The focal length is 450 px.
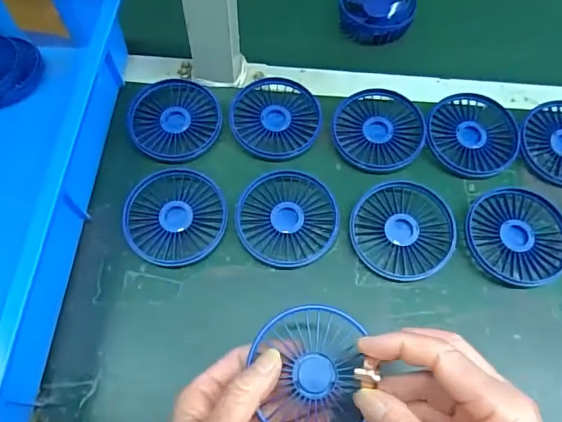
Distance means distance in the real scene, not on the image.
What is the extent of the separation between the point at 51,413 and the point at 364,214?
0.29 metres

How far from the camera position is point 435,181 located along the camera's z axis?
42.8 centimetres

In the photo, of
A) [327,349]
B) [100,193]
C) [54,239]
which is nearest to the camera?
[327,349]

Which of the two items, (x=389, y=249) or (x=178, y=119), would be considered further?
(x=178, y=119)

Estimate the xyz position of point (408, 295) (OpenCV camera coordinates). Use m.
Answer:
(0.107, 0.071, 0.380)

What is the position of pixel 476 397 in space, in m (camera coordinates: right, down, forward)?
(0.099, 0.094, 0.229)

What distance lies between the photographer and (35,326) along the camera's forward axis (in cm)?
32.2

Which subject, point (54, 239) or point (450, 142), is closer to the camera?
point (54, 239)

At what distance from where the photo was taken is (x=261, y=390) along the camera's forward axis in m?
0.27

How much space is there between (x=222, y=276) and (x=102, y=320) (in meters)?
0.10

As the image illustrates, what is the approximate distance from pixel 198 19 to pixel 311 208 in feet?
0.66

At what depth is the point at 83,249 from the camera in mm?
392

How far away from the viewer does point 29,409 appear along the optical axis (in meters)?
0.33

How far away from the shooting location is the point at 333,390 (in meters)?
0.29

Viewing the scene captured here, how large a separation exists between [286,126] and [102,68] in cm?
17.3

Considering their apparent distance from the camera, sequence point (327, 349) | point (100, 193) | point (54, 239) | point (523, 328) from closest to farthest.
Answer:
point (327, 349)
point (54, 239)
point (523, 328)
point (100, 193)

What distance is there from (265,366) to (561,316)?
0.25 metres

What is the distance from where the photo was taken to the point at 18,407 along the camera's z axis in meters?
0.30

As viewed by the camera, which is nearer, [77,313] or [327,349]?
[327,349]

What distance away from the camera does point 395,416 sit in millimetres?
243

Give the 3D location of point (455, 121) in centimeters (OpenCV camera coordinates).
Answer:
(16.9, -8.6, 44.0)

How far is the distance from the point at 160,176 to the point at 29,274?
14.2 centimetres

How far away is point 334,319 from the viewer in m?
0.30
